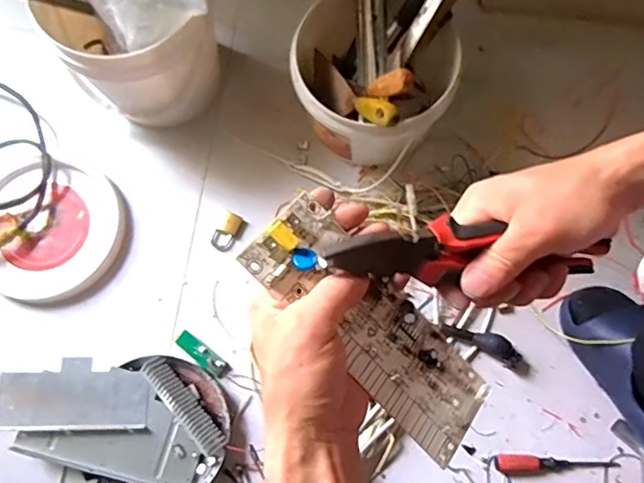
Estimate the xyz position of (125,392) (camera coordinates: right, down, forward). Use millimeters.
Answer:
(-268, 207, 736)

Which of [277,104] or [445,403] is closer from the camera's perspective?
[445,403]

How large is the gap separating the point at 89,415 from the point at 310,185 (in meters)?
0.45

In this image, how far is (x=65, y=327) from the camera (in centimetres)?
76.6

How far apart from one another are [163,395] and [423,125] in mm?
497

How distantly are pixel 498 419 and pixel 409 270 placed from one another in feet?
1.64

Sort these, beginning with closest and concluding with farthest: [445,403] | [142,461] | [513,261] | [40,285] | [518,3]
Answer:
[513,261] → [445,403] → [142,461] → [40,285] → [518,3]

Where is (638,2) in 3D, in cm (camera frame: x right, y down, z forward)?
(51.0, -38.4, 85.2)

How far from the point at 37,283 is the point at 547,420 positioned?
2.498 feet

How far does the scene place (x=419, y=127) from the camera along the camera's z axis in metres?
0.70

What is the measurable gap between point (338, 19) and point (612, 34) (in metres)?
0.50

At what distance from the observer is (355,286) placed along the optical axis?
0.32m

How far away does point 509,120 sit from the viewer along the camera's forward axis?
2.845ft

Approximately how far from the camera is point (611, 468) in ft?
2.35

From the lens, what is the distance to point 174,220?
834mm

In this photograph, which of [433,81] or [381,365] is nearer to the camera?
[381,365]

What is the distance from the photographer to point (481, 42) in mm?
897

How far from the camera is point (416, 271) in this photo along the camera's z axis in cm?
33.5

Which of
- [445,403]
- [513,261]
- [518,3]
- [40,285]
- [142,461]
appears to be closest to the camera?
[513,261]

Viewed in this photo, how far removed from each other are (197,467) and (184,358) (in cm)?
14.8

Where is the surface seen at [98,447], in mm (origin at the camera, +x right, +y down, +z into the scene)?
(-295, 273, 711)

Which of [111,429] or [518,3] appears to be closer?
[111,429]

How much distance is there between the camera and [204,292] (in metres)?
0.80
